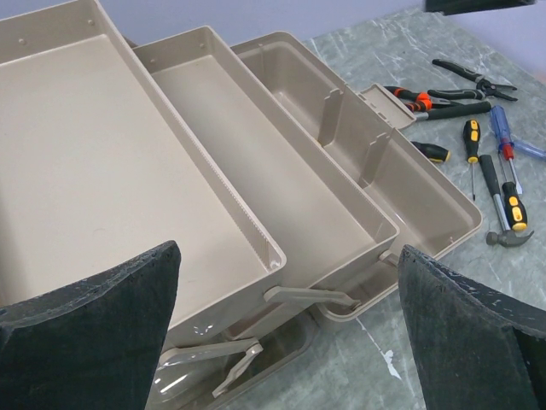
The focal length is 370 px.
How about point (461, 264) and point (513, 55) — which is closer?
point (461, 264)

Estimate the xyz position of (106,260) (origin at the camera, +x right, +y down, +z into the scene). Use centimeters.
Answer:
(-11.8, 4.0, 27.3)

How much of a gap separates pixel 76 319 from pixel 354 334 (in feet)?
1.283

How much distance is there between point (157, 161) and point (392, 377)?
1.100 feet

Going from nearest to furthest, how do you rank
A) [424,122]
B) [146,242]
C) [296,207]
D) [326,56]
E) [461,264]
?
1. [146,242]
2. [296,207]
3. [461,264]
4. [424,122]
5. [326,56]

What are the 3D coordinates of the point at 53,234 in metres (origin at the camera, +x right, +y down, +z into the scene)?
(-0.163, 0.022, 0.288)

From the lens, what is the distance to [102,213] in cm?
29.5

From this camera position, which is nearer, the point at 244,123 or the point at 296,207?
the point at 296,207

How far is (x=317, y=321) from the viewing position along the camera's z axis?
0.435 m

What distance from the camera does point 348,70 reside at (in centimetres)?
70.5

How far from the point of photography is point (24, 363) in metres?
0.070

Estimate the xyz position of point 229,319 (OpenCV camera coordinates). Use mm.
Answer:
(-28, 75, 244)

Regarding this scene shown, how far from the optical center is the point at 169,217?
0.289 m

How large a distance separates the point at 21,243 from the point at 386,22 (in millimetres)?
802

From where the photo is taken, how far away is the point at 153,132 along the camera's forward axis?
0.340 meters

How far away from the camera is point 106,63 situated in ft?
1.303

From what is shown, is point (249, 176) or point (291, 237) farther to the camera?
point (249, 176)

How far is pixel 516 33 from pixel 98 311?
942 mm

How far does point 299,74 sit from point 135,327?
0.545 meters

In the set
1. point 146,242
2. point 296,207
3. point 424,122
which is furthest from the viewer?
point 424,122

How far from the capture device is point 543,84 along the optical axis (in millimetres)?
679

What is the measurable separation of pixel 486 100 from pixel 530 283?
0.366 meters

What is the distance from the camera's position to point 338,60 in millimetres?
724
